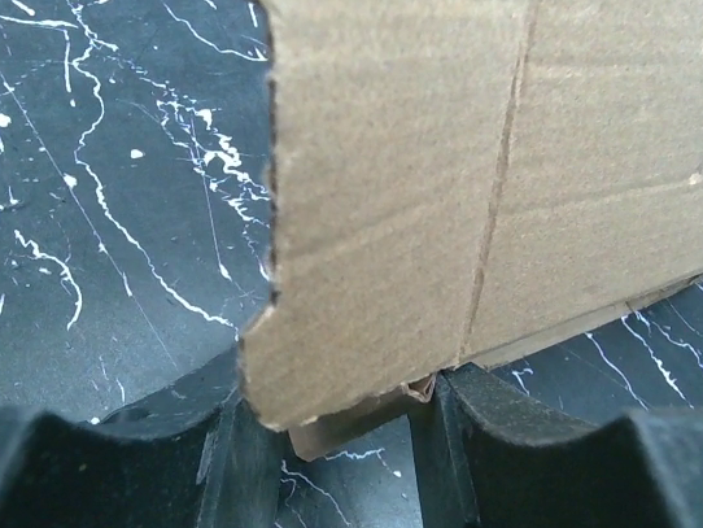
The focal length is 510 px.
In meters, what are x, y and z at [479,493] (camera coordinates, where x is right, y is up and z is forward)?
(0.016, -0.029, 0.063)

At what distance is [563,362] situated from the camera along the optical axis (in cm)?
22.1

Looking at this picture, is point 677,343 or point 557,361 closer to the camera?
point 557,361

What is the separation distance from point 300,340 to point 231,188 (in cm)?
14.7

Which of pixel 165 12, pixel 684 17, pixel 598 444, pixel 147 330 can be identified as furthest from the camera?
pixel 165 12

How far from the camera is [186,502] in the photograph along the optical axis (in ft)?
0.19

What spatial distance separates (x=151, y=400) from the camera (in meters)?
0.08

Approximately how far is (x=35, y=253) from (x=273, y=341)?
0.14 metres

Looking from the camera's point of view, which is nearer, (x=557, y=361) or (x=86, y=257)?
(x=86, y=257)

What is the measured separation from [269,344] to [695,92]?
9.2cm

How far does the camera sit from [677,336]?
254 millimetres

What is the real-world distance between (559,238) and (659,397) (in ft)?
0.59

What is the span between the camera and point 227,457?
7.4 centimetres

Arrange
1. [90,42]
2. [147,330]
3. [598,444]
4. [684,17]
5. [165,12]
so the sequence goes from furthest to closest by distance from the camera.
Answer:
[165,12], [90,42], [147,330], [684,17], [598,444]

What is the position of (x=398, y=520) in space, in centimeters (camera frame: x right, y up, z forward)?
(1.6, -8.4, 16.6)

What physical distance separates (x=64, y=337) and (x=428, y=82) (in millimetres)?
146

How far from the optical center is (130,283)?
0.17 metres

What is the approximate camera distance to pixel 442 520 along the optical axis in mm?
85

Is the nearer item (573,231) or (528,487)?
(528,487)

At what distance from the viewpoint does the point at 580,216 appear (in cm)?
9.7

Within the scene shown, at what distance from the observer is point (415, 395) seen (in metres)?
0.11

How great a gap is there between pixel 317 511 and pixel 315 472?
0.038 feet

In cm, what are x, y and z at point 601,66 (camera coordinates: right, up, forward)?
(3.9, 3.1, 7.8)
